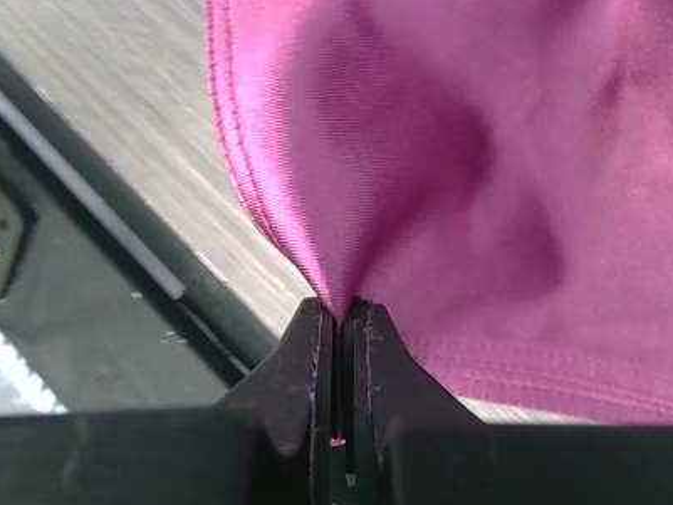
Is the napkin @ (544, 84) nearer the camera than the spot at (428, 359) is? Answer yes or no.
Yes.
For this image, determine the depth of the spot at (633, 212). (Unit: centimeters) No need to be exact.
16 centimeters.
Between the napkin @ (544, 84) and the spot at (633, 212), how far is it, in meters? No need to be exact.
0.04 meters.
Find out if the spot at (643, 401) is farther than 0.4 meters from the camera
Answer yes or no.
No.
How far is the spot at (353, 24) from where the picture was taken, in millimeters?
155 millimeters.
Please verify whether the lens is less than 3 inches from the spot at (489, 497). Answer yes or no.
Yes.
